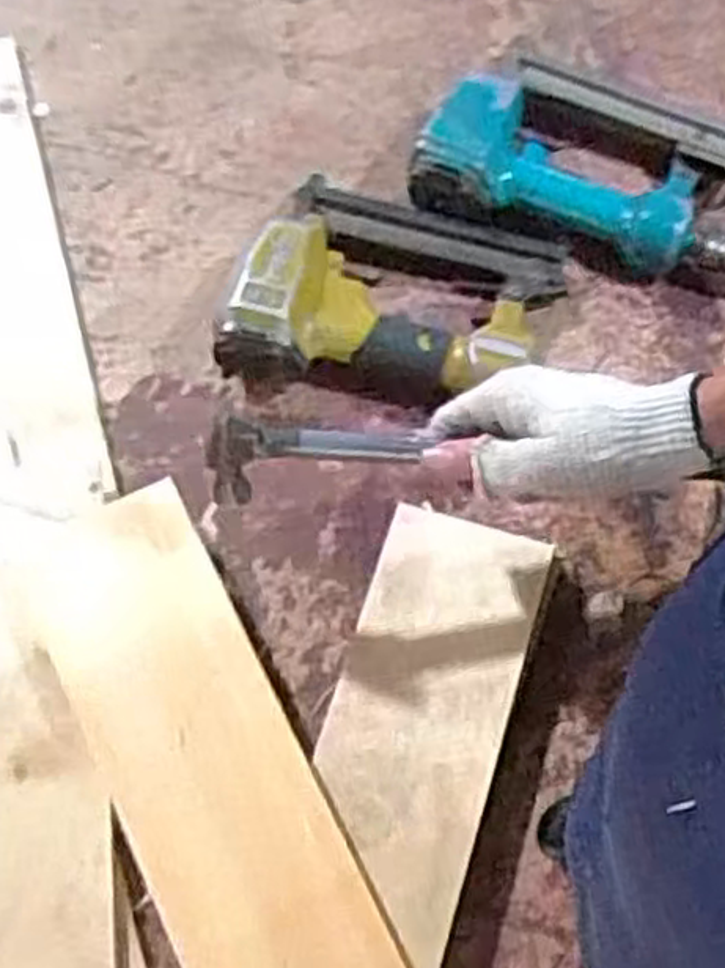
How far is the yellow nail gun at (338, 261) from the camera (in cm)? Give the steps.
Endpoints: (238, 270), (534, 355)
Actual size ≈ 20.0 cm
Apparent size = sqrt((534 - 238)^2 + (355 - 270)^2) = 308 px
Focal length ≈ 1090 px
Distance from the camera = focal length * actual size / apparent size = 1090 * 20.0 / 308 = 70.8 cm
